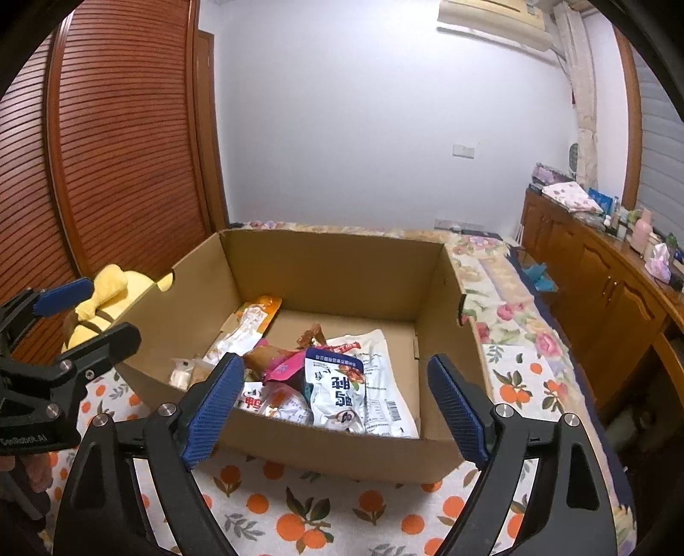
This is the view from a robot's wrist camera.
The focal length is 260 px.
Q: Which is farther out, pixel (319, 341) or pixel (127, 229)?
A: pixel (127, 229)
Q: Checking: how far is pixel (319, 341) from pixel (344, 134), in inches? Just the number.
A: 72.7
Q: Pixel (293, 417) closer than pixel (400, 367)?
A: Yes
